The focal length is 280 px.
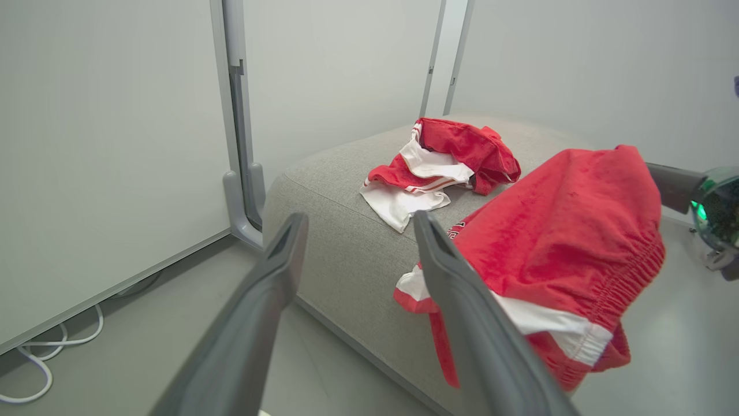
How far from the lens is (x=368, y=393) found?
0.511m

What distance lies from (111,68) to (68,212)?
26.0cm

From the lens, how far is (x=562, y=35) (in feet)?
3.435

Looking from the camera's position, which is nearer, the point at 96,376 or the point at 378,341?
the point at 378,341

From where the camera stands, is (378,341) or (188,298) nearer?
(378,341)

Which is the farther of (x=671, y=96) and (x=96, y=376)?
(x=671, y=96)

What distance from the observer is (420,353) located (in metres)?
0.384

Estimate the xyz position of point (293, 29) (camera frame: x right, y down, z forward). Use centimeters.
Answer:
(-19.8, -44.1, 72.0)

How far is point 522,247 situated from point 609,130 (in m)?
1.244

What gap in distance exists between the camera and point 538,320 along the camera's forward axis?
14.9cm

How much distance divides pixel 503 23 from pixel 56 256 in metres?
1.562

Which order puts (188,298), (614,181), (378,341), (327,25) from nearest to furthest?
(614,181) → (378,341) → (188,298) → (327,25)

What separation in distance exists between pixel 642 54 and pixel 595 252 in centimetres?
124.8

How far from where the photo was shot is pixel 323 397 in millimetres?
498

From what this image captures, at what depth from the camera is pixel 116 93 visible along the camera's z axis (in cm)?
46.7

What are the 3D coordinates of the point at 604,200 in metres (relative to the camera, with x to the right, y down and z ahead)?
(0.140, 0.001, 0.163)

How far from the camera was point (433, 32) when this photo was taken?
1319 millimetres

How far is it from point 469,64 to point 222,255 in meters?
1.297

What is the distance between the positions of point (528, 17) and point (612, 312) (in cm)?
133.9

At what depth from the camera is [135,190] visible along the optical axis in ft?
1.778

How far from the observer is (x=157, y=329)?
57.4cm

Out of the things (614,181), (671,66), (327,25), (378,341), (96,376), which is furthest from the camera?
(671,66)

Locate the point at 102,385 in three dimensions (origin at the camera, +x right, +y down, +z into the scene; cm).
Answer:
(-47.7, 33.2, 46.7)
